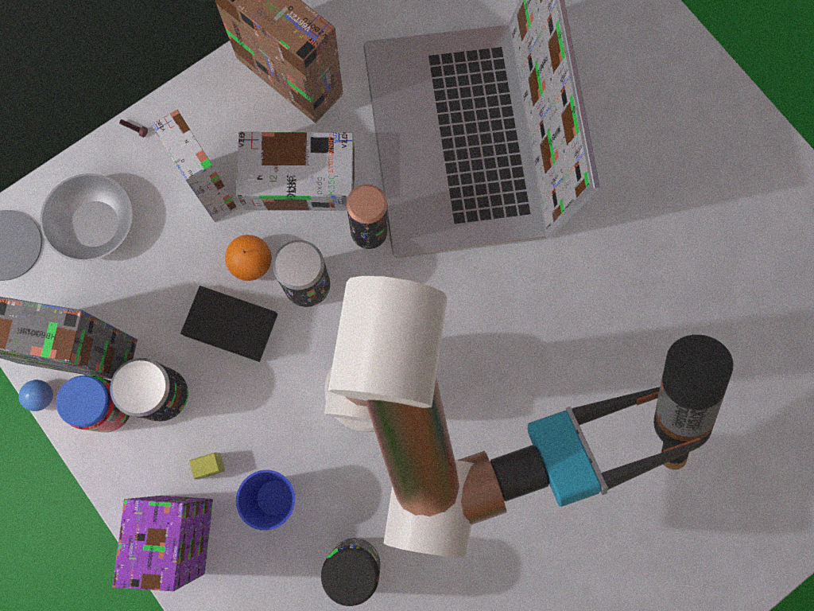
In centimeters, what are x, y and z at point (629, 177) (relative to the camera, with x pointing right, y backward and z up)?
(32.7, -123.5, 18.9)

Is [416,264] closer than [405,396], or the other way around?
[405,396]

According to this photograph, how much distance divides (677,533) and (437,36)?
79.1cm

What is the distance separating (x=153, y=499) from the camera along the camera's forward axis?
101.4 cm

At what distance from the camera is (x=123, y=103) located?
5.584 feet

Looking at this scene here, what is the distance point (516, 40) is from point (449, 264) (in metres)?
0.348

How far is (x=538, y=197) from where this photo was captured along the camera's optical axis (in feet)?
3.980

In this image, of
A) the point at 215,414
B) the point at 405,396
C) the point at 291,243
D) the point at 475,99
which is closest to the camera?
the point at 405,396

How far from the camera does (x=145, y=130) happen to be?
1222 mm

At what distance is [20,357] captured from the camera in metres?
1.021

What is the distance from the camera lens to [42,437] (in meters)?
1.916

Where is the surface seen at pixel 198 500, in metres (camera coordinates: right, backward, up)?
(-0.266, -1.071, -0.248)

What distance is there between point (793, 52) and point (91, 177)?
1784mm

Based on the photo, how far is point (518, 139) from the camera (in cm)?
123.0

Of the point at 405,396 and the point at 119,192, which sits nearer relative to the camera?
the point at 405,396

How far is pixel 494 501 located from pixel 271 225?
0.558 m

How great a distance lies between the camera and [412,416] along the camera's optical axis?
72.3 cm

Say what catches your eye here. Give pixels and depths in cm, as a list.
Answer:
- bottle [691,391]: 77.5 cm
- can [367,215]: 107.6 cm
